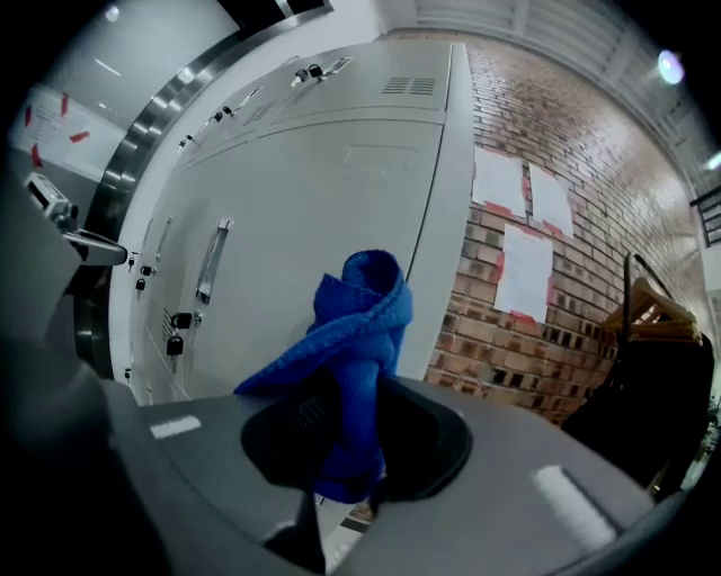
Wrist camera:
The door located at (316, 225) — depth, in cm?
13.8
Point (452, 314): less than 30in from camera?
yes
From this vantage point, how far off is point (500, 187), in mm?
493
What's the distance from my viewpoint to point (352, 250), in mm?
127
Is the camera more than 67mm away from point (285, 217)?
yes
